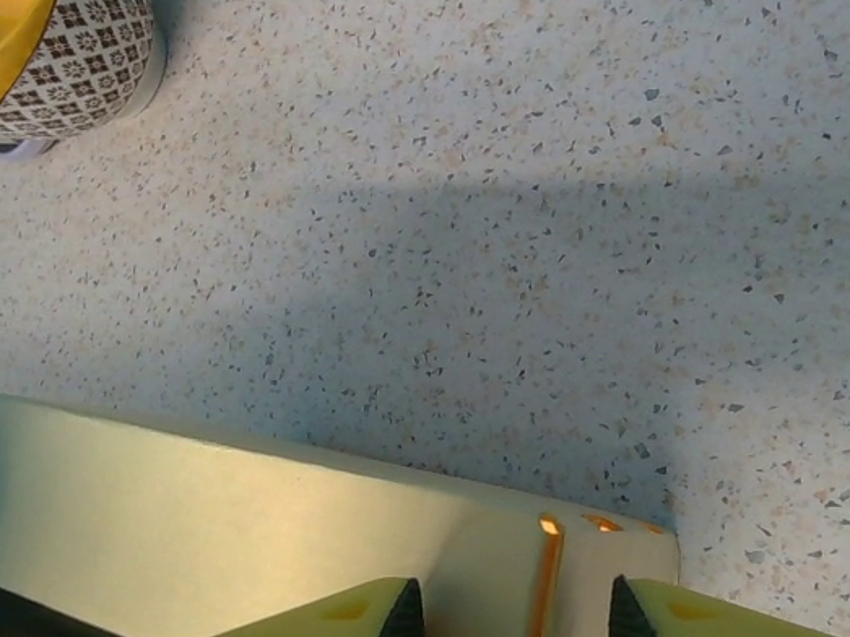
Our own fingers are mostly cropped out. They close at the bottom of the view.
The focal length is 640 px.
Measure the gap from the fingertips to the yellow bowl at [20, 2]. Use centimeters. Just the number.
31.0
